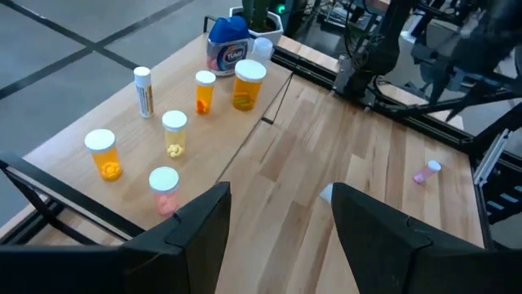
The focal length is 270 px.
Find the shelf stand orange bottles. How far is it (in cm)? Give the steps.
Position in the image: (109, 153)
Endpoints: (94, 160), (116, 149)
Size in the image = √((116 - 94)² + (160 - 149)²) = 25 px
Physical size ≈ 2.4 cm
Depth = focal length · physical size / size in the image = 270 · 2.4 / 25 = 25.9 cm
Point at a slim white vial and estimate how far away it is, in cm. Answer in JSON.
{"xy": [143, 91], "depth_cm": 33.1}
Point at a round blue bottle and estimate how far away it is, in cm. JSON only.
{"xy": [227, 44], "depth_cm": 41.1}
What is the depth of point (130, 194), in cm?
29.4
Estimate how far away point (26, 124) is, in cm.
141.0
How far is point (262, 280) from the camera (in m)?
0.411
